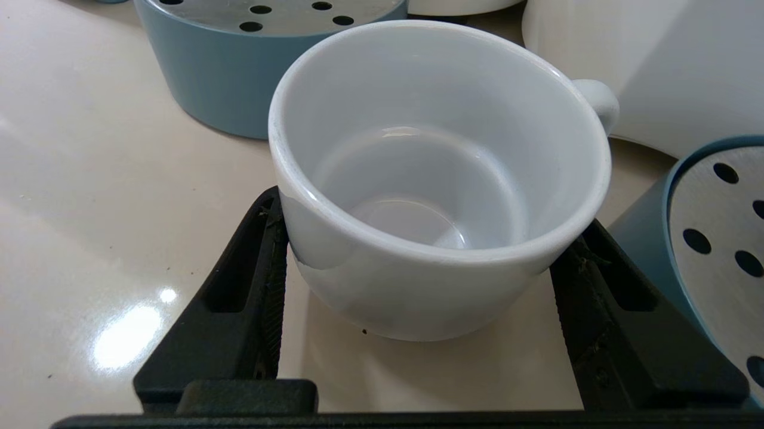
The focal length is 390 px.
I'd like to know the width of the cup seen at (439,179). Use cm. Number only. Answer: 6.5
